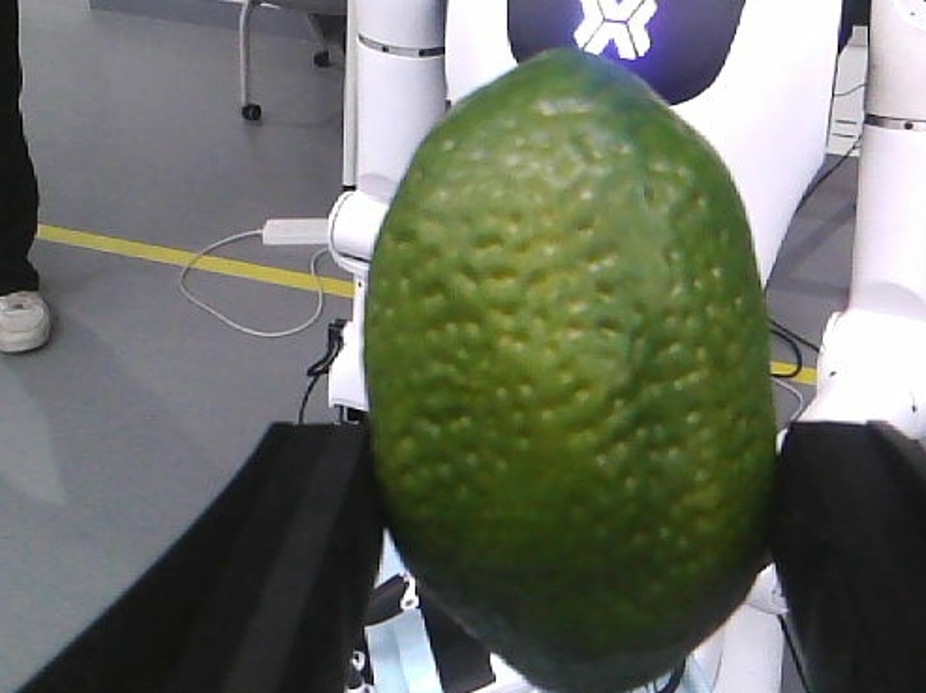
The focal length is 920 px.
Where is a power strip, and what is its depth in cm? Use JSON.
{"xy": [284, 231], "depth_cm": 248.3}
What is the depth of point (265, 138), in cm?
301.4
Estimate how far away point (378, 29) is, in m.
0.81
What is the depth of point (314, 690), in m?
0.09
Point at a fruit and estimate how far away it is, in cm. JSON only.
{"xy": [568, 363], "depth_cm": 10.4}
